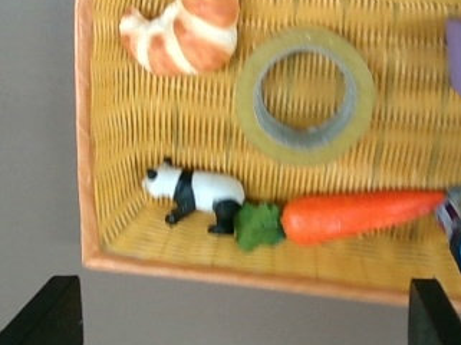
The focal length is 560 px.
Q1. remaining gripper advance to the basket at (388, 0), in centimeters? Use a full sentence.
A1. Only counting the approach direction, the basket at (388, 0) is forward of the fingertip plane by 31.8 centimeters.

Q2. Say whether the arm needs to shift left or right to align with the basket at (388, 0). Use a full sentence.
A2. Relative to the end effector, the basket at (388, 0) falls on the right.

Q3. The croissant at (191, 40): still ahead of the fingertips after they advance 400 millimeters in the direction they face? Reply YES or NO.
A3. NO

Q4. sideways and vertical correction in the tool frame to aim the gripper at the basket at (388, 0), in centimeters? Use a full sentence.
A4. Aligning the claw with the basket at (388, 0) in gripper coordinates takes 10.1 centimeters to the right and 12.0 centimeters up.

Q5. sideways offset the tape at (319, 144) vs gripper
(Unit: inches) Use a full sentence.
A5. The left-right offset of the tape at (319, 144) with respect to the end effector is 1.6 inches to the right.

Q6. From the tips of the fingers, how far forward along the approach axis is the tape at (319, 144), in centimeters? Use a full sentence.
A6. For the fingertips to be even with the tape at (319, 144), the arm must advance 29.3 centimeters.

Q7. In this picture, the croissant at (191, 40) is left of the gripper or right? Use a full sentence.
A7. To line up with the croissant at (191, 40), the gripper must shift left.

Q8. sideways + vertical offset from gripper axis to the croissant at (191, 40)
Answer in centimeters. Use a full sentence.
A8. The alignment correction needed for the croissant at (191, 40) in the gripper frame is 5.9 centimeters to the left and 8.5 centimeters up.

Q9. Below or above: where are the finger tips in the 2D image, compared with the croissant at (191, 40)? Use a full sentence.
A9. The finger tips appear below the croissant at (191, 40) in the 2D image.

